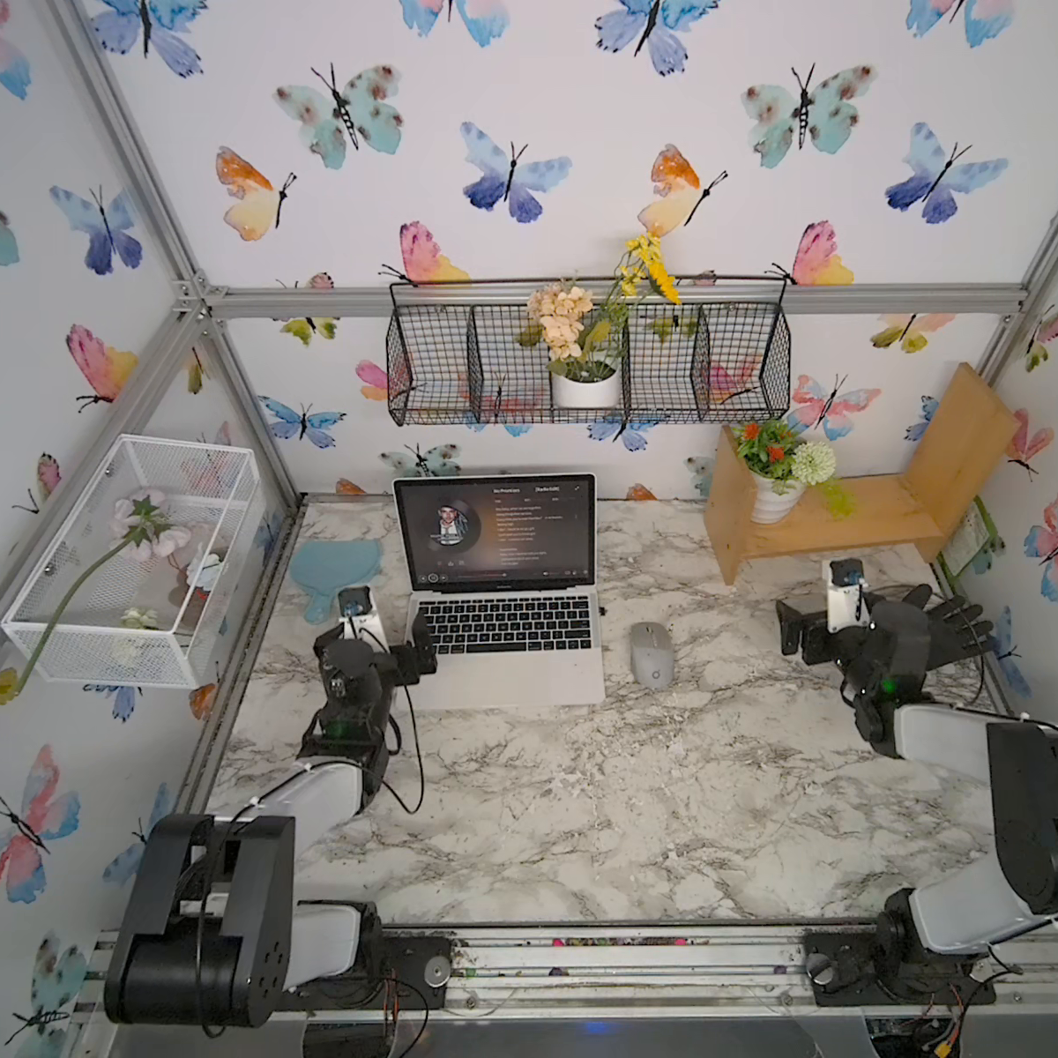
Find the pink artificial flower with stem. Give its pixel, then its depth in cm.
(140, 522), 73.0 cm
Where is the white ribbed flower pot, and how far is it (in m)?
(772, 501), 1.020 m
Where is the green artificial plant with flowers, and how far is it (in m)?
(770, 450), 0.974 m
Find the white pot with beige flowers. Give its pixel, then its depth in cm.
(583, 364), 90.8 cm
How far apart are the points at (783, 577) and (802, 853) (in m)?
0.446
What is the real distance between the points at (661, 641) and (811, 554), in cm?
33.7
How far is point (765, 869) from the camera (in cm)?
83.0
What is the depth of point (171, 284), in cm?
91.5
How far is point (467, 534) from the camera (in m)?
1.031
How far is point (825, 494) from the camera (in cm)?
100.4
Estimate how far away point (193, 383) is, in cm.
98.3
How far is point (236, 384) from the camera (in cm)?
104.7
